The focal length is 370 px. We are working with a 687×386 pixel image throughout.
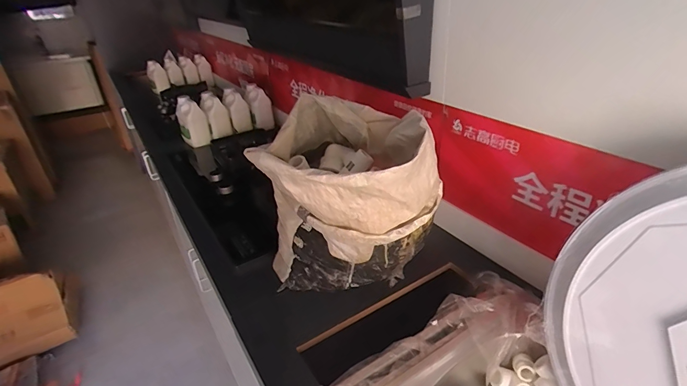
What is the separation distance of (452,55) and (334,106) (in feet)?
0.877

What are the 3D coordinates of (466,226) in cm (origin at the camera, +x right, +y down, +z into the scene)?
(25.4, 6.8, 77.1)

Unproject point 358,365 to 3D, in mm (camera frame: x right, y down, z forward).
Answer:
(24, 268, 581)

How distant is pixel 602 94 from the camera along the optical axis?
69.5 cm

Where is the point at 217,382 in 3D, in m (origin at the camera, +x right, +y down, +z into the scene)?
(-0.529, 0.794, 1.567)

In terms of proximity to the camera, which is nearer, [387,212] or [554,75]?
[387,212]

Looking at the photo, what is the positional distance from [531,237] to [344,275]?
0.385 m

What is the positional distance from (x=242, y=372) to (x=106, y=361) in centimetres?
64.4

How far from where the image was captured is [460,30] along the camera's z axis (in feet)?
2.295

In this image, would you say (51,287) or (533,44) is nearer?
(533,44)

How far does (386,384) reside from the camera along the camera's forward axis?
552 millimetres

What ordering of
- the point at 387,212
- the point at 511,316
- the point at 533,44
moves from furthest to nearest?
the point at 533,44 → the point at 511,316 → the point at 387,212

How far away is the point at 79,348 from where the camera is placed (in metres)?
1.719

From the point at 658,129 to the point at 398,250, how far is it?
20.17 inches

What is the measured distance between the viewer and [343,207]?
0.538 meters

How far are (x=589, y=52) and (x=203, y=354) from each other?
1.742 meters

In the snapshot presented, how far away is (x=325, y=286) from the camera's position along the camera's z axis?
28.26 inches

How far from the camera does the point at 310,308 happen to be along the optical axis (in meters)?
0.770

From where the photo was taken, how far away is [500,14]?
2.253ft

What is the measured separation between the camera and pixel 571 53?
69.0cm

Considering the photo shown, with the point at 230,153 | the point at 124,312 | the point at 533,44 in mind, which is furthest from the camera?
the point at 124,312

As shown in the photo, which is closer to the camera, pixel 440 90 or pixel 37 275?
pixel 440 90

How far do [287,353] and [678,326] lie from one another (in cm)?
62.7
